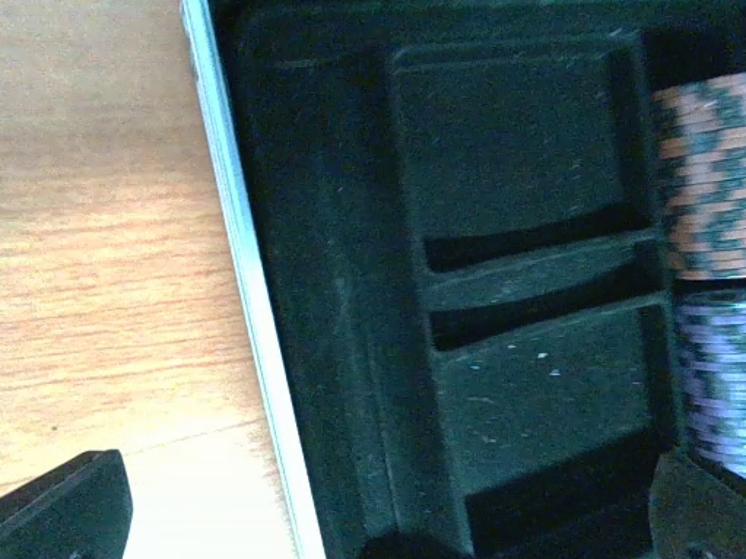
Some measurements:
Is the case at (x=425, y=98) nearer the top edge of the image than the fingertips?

Yes.

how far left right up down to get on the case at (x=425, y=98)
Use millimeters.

Right by 12 millimeters; up by 47 millimeters.

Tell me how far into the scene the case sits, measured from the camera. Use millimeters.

187 millimeters.

